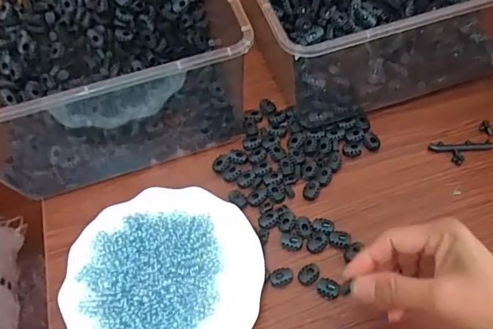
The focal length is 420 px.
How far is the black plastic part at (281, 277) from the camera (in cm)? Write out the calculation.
Edges: (268, 277), (293, 277)
Real size ≈ 2.4 cm
Size in the image = 293 - 268 = 25 px
Distance from the camera = focal length × real size / size in the image = 420 × 2.4 / 25 = 40.3 cm
